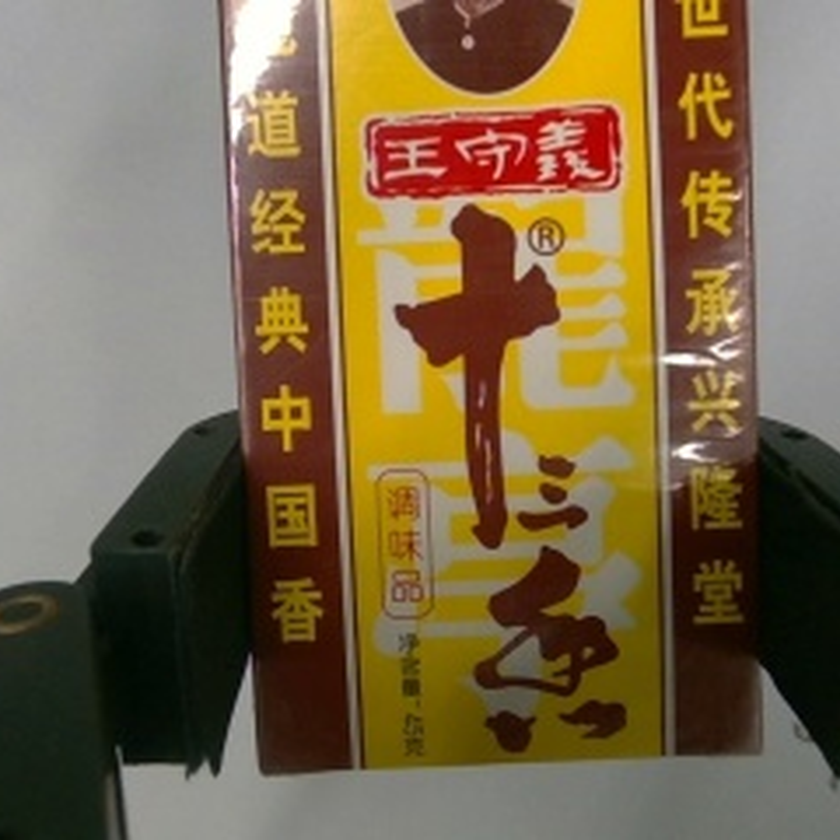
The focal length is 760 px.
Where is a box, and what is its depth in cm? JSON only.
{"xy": [488, 148], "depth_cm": 7.4}
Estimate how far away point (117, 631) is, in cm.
6.3
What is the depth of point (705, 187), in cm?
7.4
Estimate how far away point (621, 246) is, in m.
0.074
